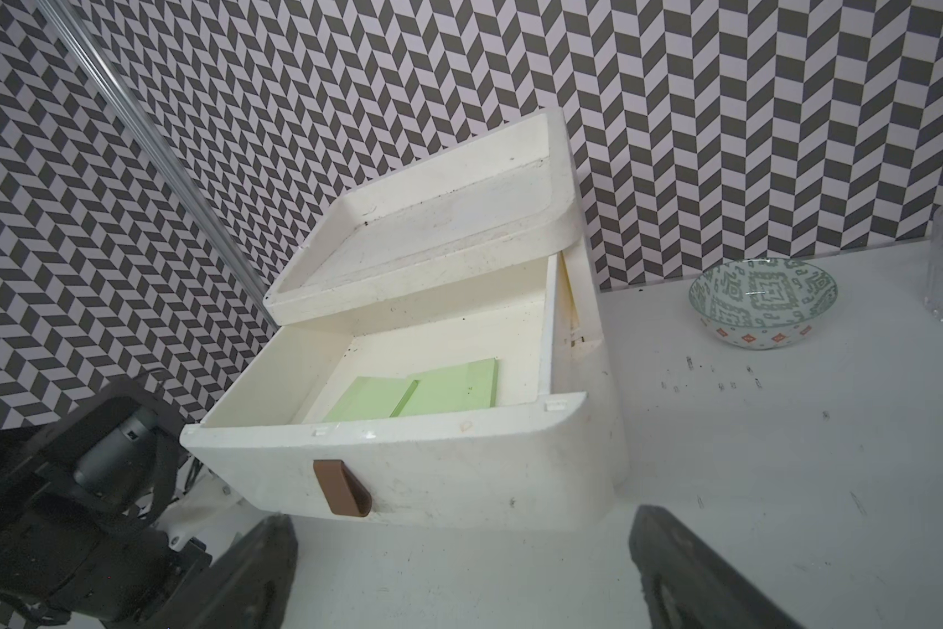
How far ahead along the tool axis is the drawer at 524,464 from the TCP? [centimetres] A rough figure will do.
approx. 5 centimetres
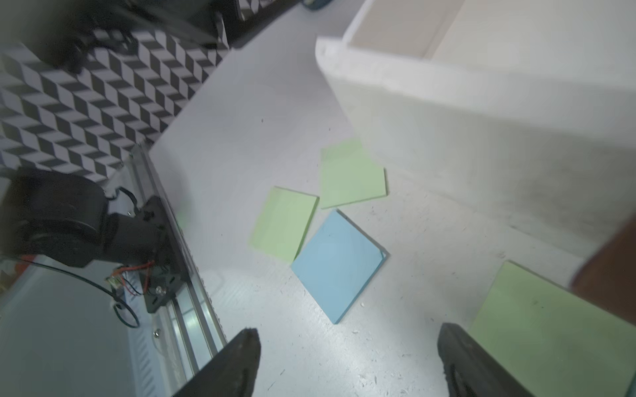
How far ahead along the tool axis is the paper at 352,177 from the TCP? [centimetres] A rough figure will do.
approx. 18 centimetres
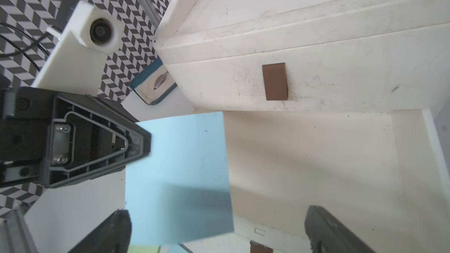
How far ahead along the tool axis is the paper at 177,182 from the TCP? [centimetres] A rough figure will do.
approx. 3 centimetres
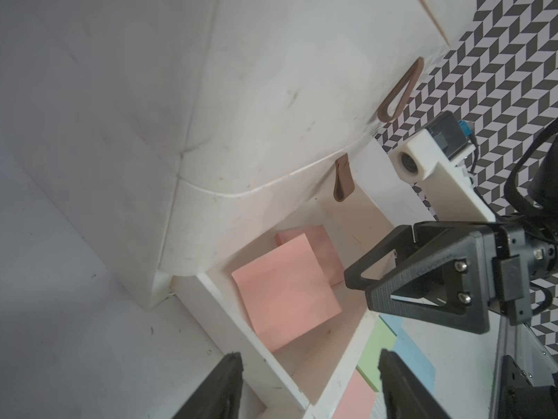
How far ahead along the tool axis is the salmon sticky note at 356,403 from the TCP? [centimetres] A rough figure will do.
approx. 8 centimetres
